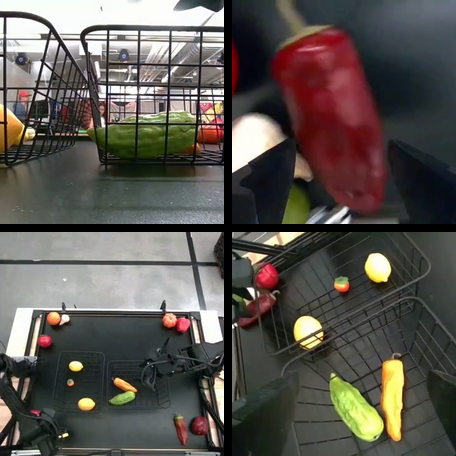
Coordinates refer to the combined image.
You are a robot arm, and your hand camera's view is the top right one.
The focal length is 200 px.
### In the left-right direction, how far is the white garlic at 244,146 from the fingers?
Left 0.055 m

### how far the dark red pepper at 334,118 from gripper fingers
About 0.022 m

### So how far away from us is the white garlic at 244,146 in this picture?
About 0.109 m

